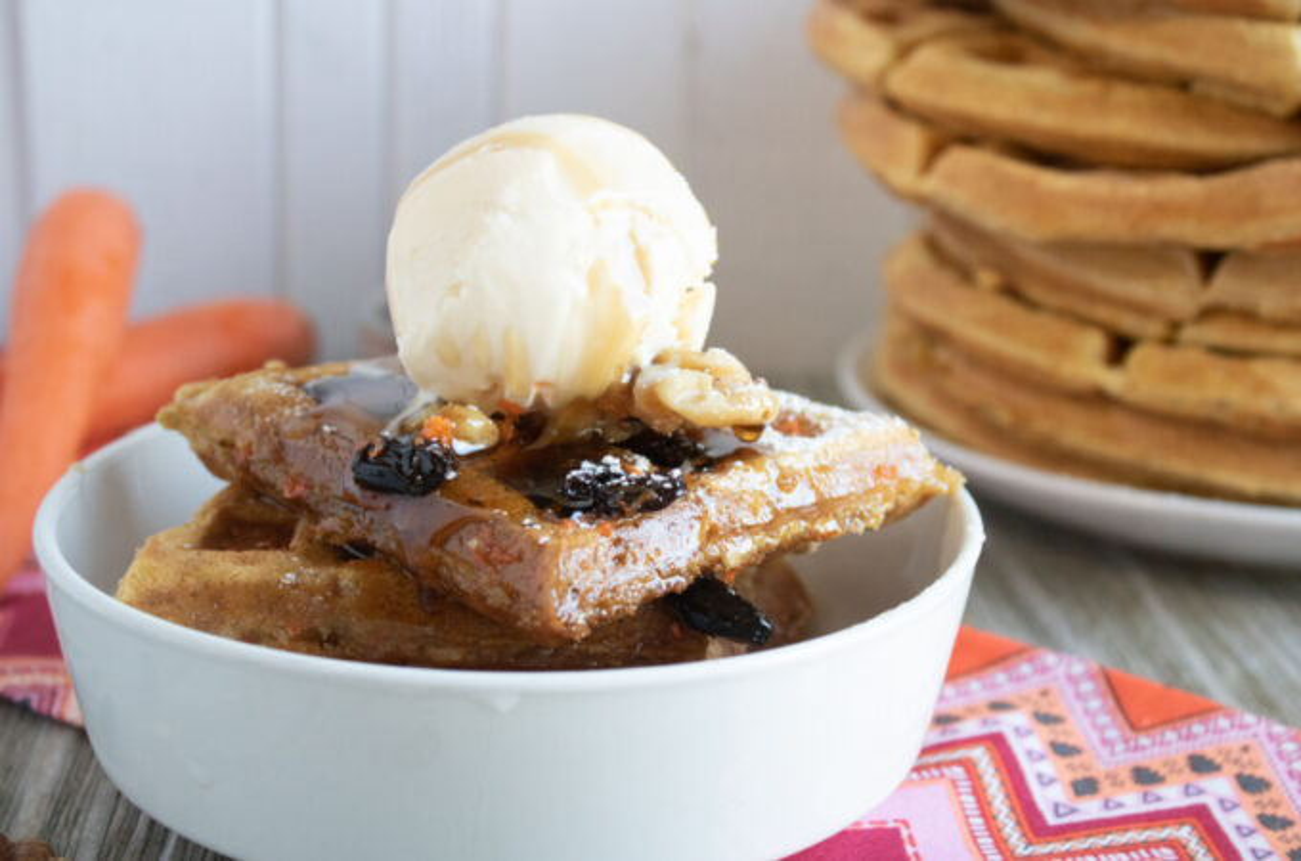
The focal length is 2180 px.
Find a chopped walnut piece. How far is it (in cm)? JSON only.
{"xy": [701, 393], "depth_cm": 33.7}
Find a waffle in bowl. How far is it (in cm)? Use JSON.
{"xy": [555, 490], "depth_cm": 32.9}
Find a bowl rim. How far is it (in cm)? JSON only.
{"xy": [439, 676], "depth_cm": 29.5}
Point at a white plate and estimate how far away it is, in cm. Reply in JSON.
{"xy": [1108, 502], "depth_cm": 48.5}
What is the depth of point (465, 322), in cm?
34.1
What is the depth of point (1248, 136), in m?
0.482
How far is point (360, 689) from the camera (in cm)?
29.6
